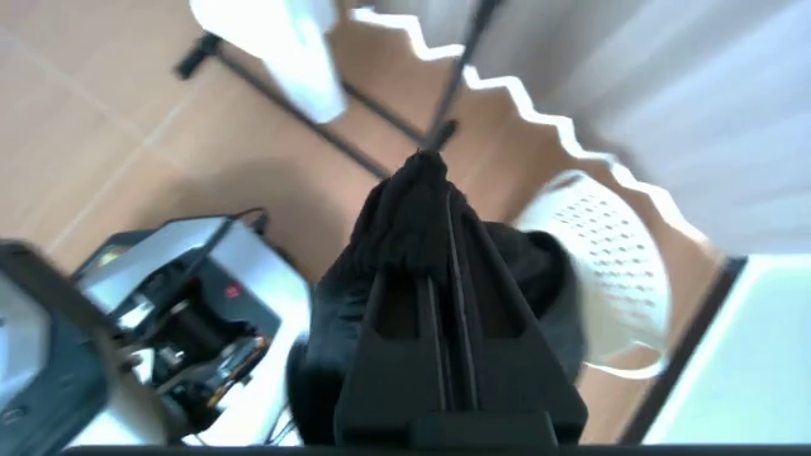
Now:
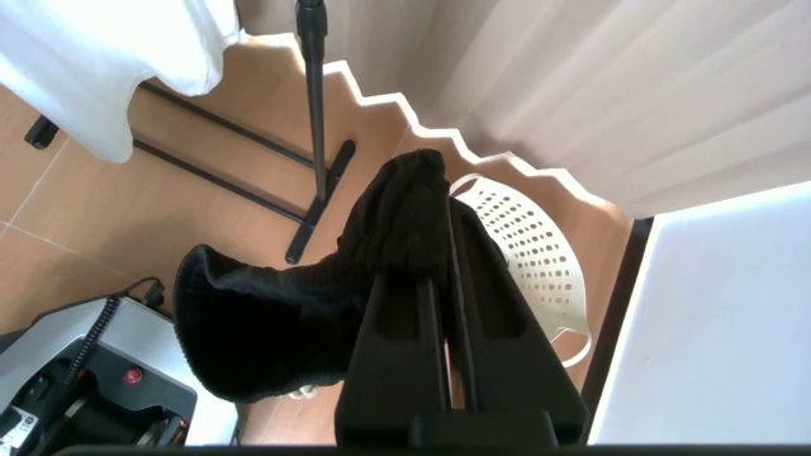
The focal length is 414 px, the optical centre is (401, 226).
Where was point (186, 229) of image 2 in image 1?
[290, 175]
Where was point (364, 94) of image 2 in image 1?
[480, 78]
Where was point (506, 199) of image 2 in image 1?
[602, 204]
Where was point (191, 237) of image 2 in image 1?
[293, 183]
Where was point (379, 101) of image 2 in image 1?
[490, 85]
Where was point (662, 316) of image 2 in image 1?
[742, 357]
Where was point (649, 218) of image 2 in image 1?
[741, 258]
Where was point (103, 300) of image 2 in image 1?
[220, 219]
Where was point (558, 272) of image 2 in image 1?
[639, 287]
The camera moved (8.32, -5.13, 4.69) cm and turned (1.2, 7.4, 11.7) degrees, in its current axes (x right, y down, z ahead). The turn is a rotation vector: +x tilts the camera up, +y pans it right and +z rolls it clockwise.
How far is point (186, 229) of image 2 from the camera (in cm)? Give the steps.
In image 1: (290, 175)
Lens distortion: small
With the camera's turn undone = (290, 175) rotated by (-1.2, -7.4, -11.7) degrees = (223, 212)
Disparity in x = 223 - 186 = 37 px
Pixels from centre = 223 - 401 = -178 px
Depth = (focal length * move right - pixels from centre * move ahead) / disparity = (414 * 8.32 - (-178) * 4.69) / 37 = (3444.48 - (-834.82)) / 37 = 4279.3 / 37 = 115.7 cm
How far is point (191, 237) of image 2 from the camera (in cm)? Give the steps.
In image 1: (293, 183)
Lens distortion: small
With the camera's turn undone = (293, 183) rotated by (-1.2, -7.4, -11.7) degrees = (228, 219)
Disparity in x = 228 - 191 = 37 px
Pixels from centre = 228 - 401 = -173 px
Depth = (focal length * move right - pixels from centre * move ahead) / disparity = (414 * 8.32 - (-173) * 4.69) / 37 = (3444.48 - (-811.37)) / 37 = 4255.85 / 37 = 115.0 cm
